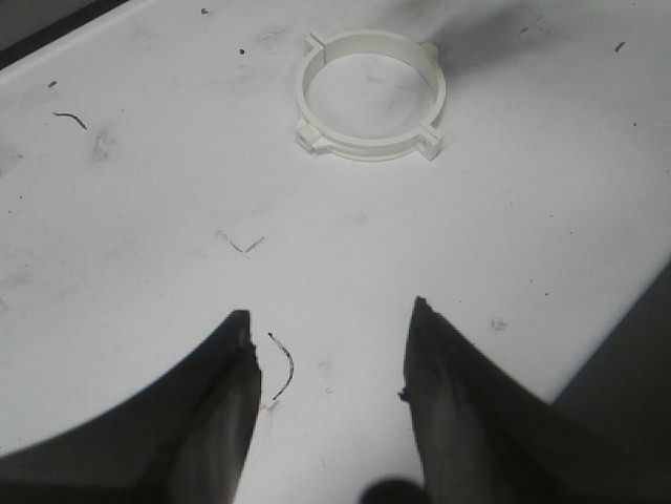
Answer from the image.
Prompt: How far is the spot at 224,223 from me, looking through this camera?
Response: About 14.7 in from the camera.

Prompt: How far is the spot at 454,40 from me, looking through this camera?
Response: About 18.2 in from the camera.

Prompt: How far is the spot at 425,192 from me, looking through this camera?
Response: About 15.2 in from the camera.

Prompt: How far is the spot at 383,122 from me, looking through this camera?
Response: About 16.5 in from the camera.

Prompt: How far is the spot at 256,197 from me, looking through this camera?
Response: About 15.1 in from the camera.

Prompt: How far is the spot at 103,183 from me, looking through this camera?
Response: About 15.4 in from the camera.

